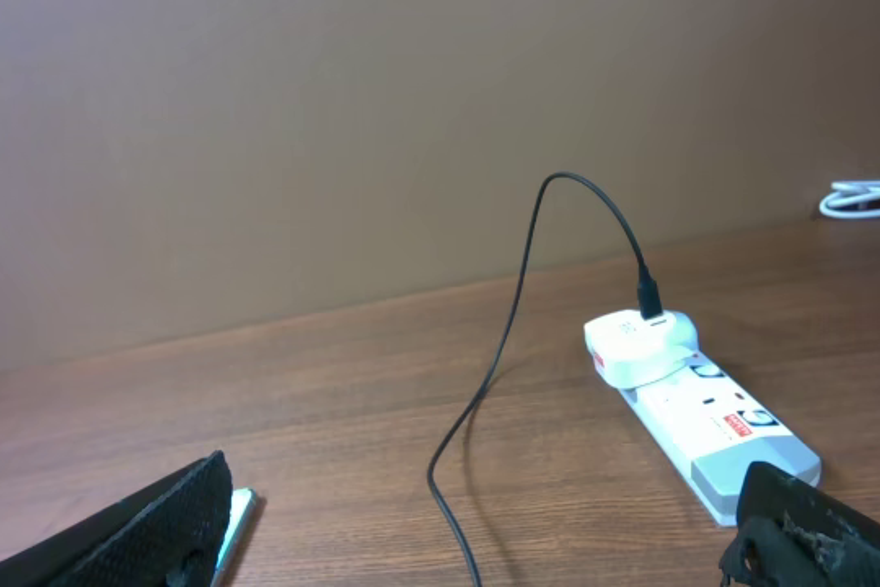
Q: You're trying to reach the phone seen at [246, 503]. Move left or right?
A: left
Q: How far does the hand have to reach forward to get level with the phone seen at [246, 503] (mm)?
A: 202 millimetres
